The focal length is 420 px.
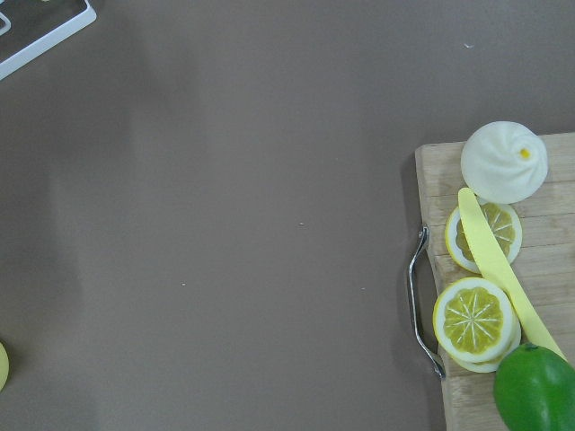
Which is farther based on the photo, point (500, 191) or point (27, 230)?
point (27, 230)

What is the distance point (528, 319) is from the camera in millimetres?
304

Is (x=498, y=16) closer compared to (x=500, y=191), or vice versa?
(x=500, y=191)

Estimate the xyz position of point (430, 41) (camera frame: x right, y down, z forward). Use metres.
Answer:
(0.118, -0.144, 0.342)

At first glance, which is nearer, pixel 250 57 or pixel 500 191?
pixel 500 191

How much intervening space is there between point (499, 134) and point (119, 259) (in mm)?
290

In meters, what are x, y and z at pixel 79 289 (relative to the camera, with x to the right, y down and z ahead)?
(-0.157, 0.054, 0.314)

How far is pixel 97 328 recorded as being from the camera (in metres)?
0.312

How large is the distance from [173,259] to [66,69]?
172 millimetres

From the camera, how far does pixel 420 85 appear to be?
0.339m

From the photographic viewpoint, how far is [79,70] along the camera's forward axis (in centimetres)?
32.7

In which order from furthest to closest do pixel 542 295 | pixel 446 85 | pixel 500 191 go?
pixel 446 85
pixel 542 295
pixel 500 191

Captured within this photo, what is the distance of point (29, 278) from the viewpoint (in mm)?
313

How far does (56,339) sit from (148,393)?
0.080m

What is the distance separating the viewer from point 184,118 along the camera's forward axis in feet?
1.077

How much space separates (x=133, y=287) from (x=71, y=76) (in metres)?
0.173

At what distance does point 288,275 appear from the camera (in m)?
0.322

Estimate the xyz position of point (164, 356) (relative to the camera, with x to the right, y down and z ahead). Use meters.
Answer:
(-0.092, 0.105, 0.313)

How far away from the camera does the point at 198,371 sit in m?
0.313

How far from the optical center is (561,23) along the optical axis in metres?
0.348

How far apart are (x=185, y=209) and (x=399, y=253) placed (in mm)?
170

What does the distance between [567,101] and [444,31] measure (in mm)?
117

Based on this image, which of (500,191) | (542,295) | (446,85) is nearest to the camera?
(500,191)
